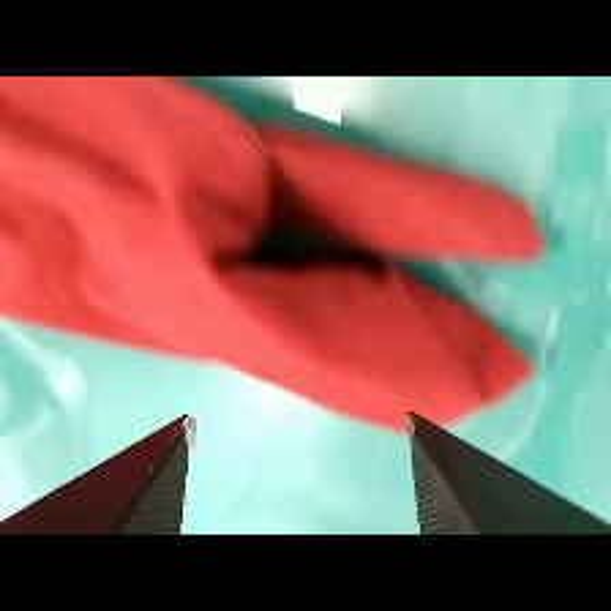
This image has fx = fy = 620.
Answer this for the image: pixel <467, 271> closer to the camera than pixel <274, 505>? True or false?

true

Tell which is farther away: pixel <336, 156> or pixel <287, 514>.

pixel <287, 514>

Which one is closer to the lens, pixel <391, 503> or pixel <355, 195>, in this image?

pixel <355, 195>

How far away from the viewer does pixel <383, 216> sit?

28.4 centimeters

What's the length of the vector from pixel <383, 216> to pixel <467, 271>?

5.8 centimeters

